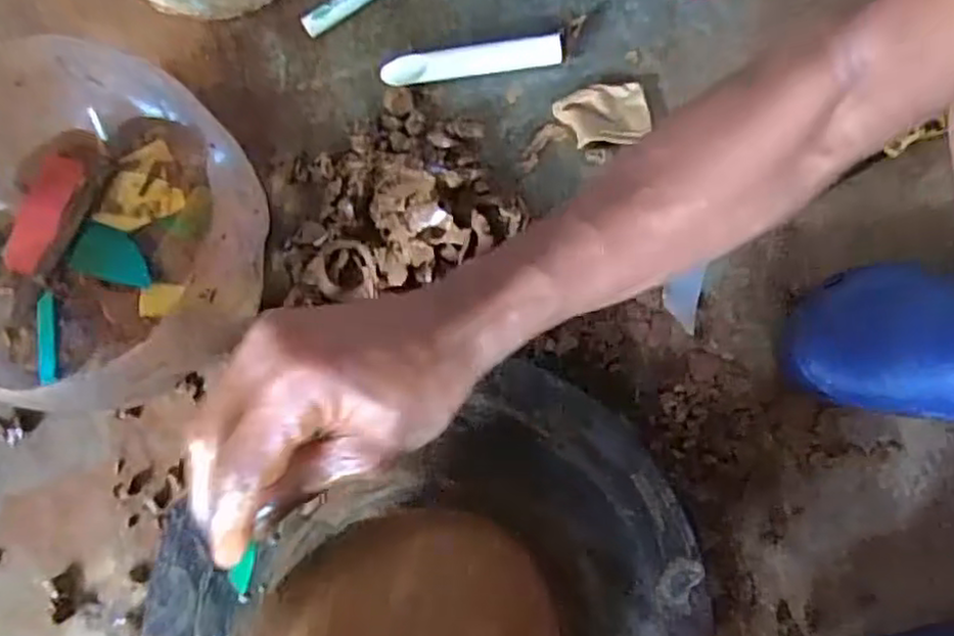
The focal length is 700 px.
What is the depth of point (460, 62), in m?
0.577
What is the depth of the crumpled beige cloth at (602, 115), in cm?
58.0
